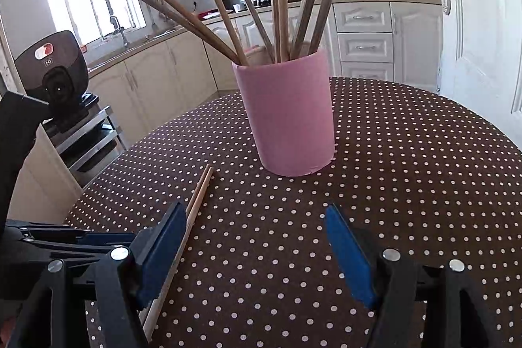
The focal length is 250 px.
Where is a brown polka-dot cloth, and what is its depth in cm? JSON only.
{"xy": [261, 316], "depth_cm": 12.2}
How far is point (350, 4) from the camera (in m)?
1.301
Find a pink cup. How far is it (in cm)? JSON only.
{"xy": [286, 96], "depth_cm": 17.7}
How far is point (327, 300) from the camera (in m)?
0.121
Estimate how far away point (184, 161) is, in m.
0.285
